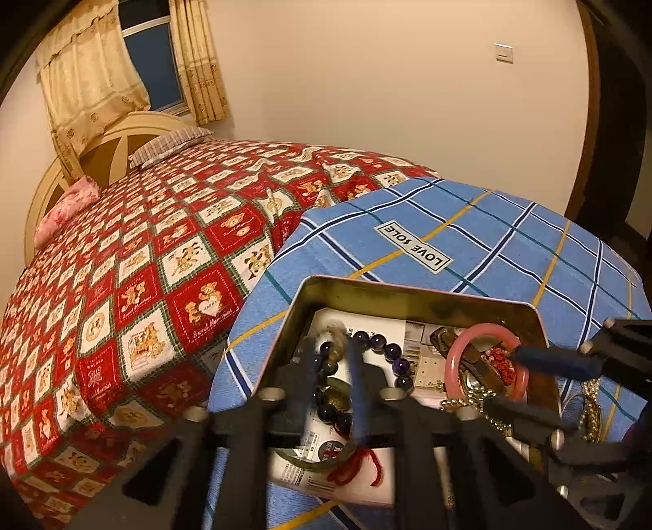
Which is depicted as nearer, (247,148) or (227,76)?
(247,148)

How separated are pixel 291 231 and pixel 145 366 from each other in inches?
10.49

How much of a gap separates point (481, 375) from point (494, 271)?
145 millimetres

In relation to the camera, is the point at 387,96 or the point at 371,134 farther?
the point at 371,134

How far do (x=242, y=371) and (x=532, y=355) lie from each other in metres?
0.21

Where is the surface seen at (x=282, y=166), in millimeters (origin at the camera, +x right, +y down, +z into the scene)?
(-112, -276, 557)

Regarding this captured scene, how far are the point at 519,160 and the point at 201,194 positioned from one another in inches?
52.64

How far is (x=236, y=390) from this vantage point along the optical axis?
178 mm

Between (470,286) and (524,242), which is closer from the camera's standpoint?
(470,286)

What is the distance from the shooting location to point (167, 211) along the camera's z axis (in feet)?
1.64

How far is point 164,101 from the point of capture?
1295 mm

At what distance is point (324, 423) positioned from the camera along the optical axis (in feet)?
0.50

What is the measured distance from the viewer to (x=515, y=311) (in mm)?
164

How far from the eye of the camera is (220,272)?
0.31 metres

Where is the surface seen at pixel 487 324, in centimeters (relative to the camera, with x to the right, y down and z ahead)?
(12.8, 3.5, 17.1)

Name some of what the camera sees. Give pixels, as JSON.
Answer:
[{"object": "dark bead bracelet", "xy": [387, 352]}]

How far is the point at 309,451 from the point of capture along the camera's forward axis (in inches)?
5.45

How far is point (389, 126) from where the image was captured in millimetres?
1276
